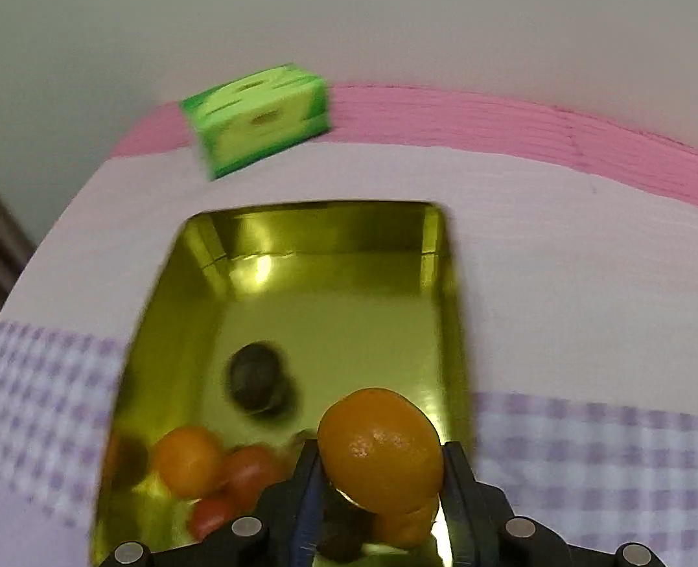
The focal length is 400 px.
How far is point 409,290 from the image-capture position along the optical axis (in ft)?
0.840

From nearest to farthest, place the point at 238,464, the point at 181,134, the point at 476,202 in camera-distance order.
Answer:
the point at 238,464 → the point at 476,202 → the point at 181,134

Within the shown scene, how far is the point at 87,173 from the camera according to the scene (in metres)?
0.662

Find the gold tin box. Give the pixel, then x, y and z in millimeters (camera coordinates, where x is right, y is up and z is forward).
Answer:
(308, 252), at (-28, 22, 282)

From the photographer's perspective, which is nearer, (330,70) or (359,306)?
(359,306)

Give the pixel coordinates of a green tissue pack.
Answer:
(260, 116)

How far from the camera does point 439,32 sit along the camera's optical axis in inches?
15.57

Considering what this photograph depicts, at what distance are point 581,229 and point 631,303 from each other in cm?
7.7

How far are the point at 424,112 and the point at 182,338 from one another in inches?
13.38

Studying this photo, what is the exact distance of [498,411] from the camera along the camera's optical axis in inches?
7.89

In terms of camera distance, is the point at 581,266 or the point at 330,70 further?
the point at 330,70

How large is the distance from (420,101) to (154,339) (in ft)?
1.250

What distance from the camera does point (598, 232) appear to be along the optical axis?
28.2 cm

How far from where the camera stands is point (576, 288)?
249mm

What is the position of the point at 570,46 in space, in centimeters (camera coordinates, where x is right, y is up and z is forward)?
(24.7, 29.4, 35.9)

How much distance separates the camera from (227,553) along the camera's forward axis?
0.061 meters

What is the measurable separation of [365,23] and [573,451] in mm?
475

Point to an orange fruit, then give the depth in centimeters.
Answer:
(380, 450), 9.5 centimeters

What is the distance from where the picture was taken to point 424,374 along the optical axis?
0.219m

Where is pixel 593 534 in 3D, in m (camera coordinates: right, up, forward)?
(0.127, -0.127, 0.148)
